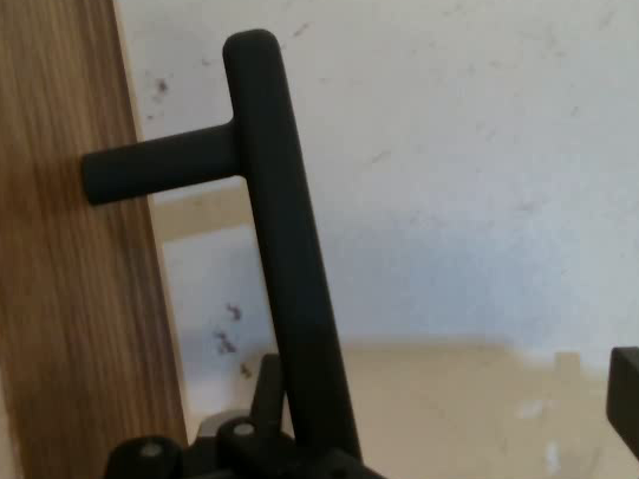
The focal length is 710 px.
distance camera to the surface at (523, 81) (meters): 0.241
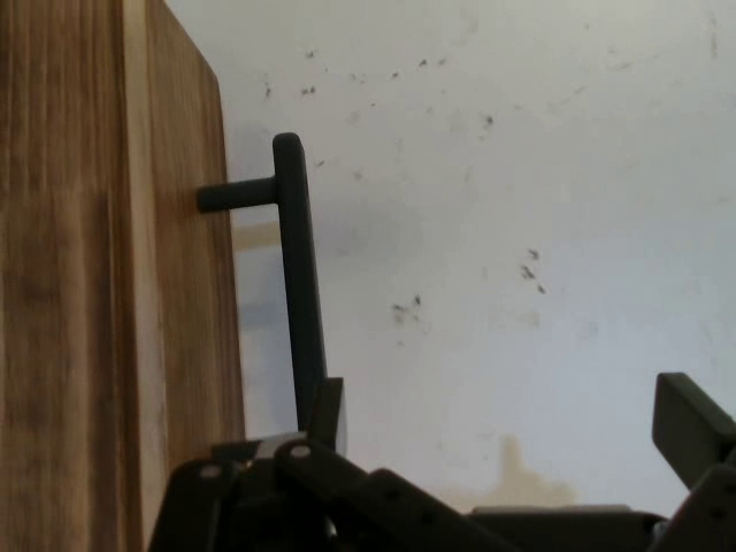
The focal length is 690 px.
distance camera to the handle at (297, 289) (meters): 0.330
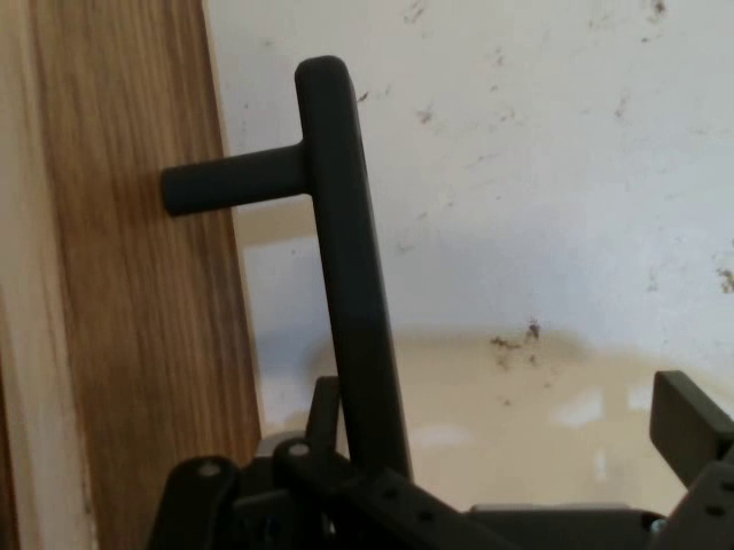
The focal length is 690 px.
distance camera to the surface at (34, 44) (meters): 0.157
